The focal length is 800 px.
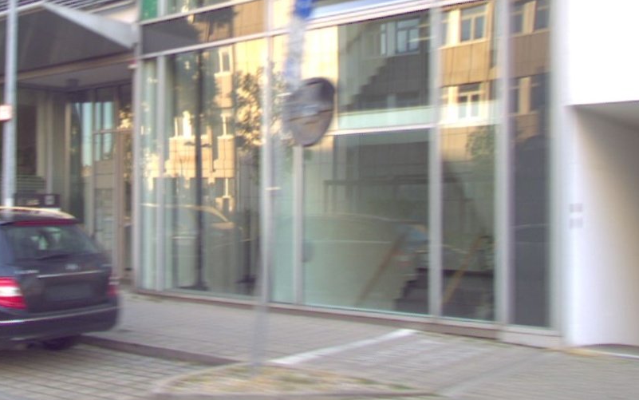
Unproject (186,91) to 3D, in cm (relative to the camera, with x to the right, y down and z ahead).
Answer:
(-209, -167, 1244)

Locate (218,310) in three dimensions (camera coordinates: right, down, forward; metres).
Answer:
(-1.35, 1.44, 10.64)

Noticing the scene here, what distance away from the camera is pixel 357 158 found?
1269 centimetres

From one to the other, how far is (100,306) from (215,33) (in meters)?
5.05

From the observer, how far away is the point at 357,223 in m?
12.5

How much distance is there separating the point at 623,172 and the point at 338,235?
3667mm

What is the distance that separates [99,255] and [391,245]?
6.93 metres

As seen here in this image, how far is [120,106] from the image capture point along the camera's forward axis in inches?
558

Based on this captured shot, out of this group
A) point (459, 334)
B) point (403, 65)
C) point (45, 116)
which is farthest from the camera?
point (45, 116)

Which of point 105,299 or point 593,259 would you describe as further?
point 593,259

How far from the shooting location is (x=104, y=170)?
559 inches

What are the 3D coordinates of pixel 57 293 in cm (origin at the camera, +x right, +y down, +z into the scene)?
(-228, 80, 670)

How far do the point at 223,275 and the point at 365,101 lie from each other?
11.8ft

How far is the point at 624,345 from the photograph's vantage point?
1019 centimetres

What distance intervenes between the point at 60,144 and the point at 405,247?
21.9ft

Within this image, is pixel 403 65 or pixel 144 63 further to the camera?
pixel 403 65

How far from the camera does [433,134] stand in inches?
405

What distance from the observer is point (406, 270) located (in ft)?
46.0

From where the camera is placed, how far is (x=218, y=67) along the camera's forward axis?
13.3m

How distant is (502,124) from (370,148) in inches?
151

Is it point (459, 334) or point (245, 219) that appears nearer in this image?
point (459, 334)

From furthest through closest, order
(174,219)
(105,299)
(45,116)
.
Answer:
(45,116), (174,219), (105,299)

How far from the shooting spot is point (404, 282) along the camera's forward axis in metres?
13.9
